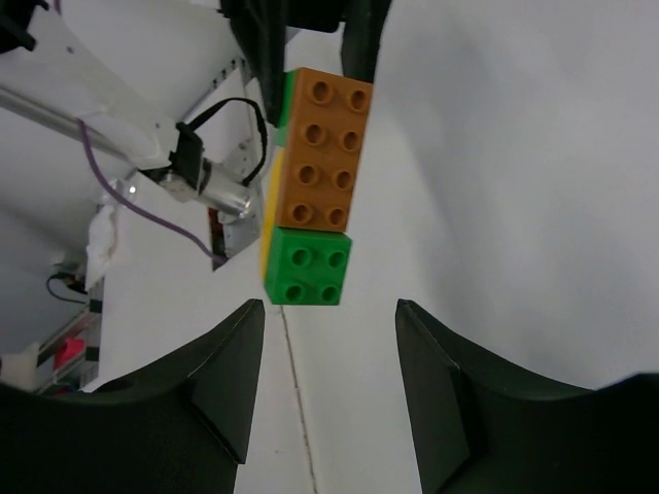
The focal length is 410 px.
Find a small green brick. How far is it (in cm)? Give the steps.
Pixel: (307, 261)
Endpoints: (303, 303), (311, 231)
Size in pixels = sqrt((311 - 303)^2 + (303 - 231)^2) = 72 px
Actual size: about 3.1 cm
Depth = focal length * actual size / size in pixels = 410 * 3.1 / 72 = 17.7 cm
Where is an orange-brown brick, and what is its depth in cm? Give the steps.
Pixel: (331, 103)
Endpoints: (311, 228), (335, 75)
Size in pixels = sqrt((335 - 311)^2 + (228 - 75)^2) = 155 px
Actual size: about 6.0 cm
Depth = focal length * actual size / size in pixels = 410 * 6.0 / 155 = 15.9 cm
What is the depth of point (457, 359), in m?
0.09
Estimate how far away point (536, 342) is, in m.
0.33
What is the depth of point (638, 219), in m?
0.31
